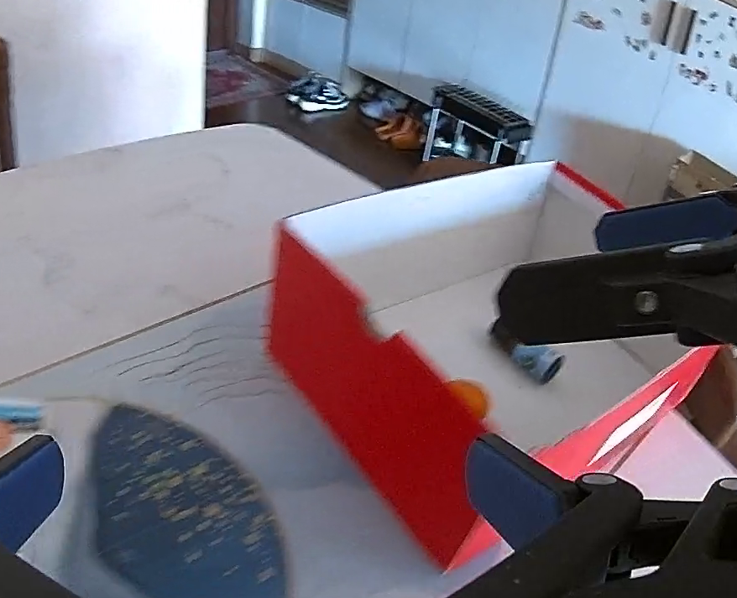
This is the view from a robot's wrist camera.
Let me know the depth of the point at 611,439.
348 millimeters.

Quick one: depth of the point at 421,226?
About 476 millimeters.

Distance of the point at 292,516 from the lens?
Its depth is about 351 millimeters.

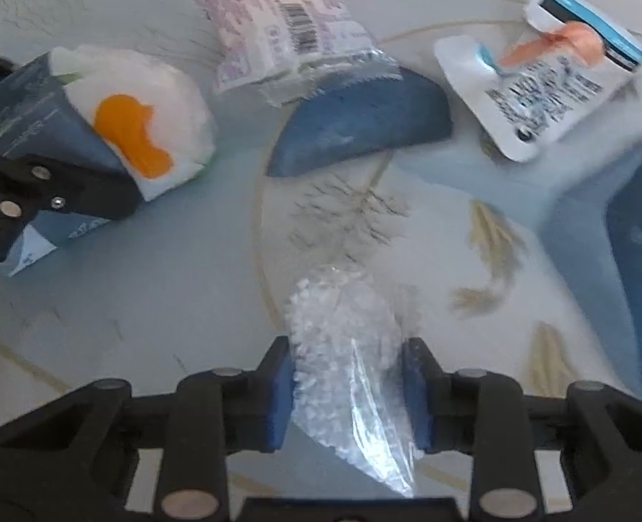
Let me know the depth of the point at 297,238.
211 millimeters.

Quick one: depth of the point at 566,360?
About 174 millimeters.

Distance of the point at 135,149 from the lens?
Its depth is about 195 millimeters.

